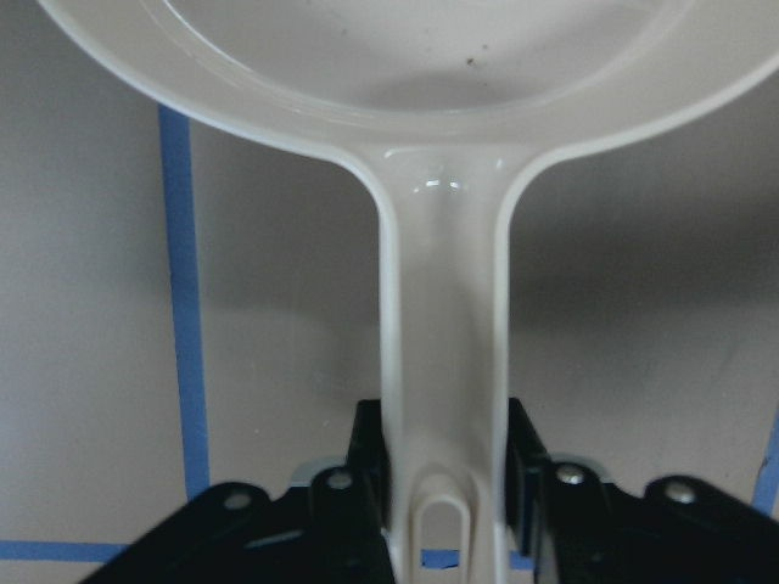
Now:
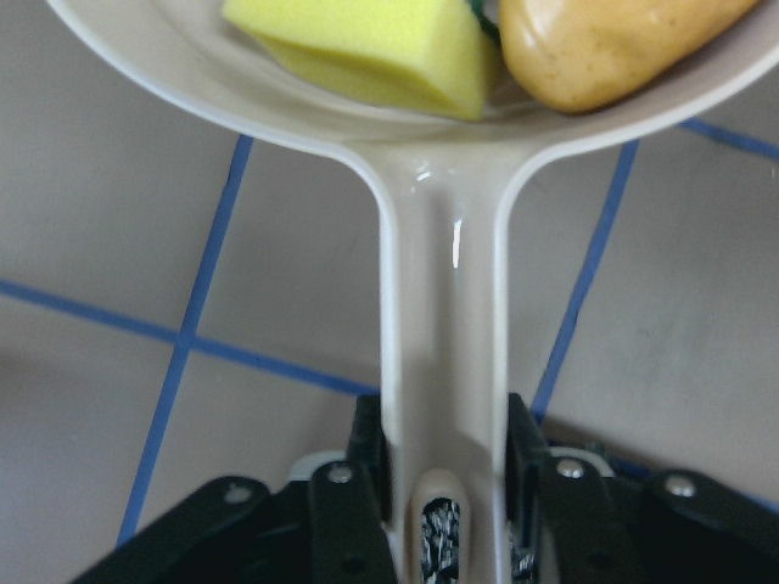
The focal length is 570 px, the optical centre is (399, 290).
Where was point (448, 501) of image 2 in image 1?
moved
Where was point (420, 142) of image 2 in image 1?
moved
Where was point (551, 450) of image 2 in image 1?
on the gripper
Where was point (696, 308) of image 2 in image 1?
out of view
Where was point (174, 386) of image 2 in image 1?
out of view
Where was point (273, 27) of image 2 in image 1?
out of view
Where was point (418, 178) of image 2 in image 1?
moved
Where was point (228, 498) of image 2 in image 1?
on the gripper
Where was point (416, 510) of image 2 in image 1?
moved
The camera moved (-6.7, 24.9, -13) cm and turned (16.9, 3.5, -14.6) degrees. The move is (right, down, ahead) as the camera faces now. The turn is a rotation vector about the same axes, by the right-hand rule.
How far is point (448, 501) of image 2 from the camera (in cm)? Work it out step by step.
Same point in image 1: it moved, so can't triangulate
Depth ≈ 13.2 cm
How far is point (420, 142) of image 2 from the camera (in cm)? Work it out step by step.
Same point in image 1: it moved, so can't triangulate
Depth ≈ 14.1 cm
